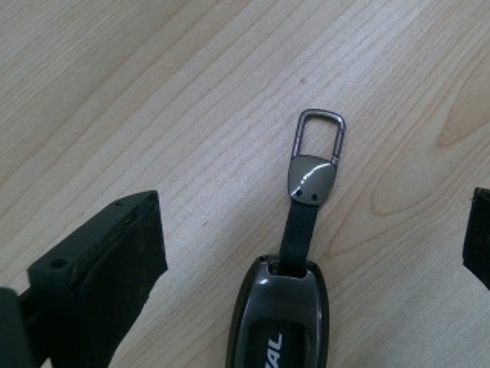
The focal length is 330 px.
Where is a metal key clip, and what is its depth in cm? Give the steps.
Position in the image: (313, 170)
Opposite edges: (305, 202), (324, 110)
Apparent size = sqrt((324 - 305)^2 + (202 - 110)^2) = 94 px
Actual size: about 4.3 cm
Depth = focal length * actual size / apparent size = 330 * 4.3 / 94 = 15.1 cm
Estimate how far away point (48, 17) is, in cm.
16.0
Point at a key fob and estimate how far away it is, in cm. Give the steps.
Position in the image: (279, 325)
Opposite edges: (235, 312), (328, 312)
Apparent size = 328 - 235 = 93 px
Actual size: about 3.9 cm
Depth = focal length * actual size / apparent size = 330 * 3.9 / 93 = 13.8 cm
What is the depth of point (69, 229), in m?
0.157
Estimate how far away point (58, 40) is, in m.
0.160
